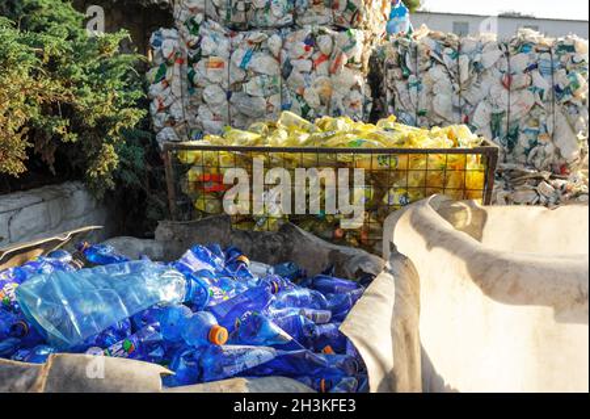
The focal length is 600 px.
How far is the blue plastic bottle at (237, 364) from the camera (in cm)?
168.5
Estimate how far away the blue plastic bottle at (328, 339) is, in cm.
200.2
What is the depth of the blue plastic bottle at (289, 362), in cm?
170.6
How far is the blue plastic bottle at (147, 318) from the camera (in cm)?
202.0
